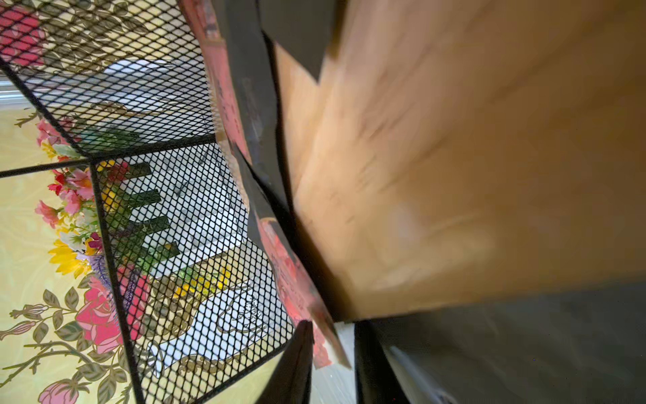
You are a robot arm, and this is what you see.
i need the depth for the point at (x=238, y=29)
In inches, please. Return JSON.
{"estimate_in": 2.5}
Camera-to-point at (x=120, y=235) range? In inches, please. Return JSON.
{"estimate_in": 11.4}
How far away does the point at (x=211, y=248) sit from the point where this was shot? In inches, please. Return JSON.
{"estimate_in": 13.3}
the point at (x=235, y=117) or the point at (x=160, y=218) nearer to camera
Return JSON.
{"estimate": "point at (x=235, y=117)"}
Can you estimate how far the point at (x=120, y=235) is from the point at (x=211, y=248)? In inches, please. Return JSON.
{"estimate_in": 4.2}
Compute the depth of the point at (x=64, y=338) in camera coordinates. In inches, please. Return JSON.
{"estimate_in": 15.4}
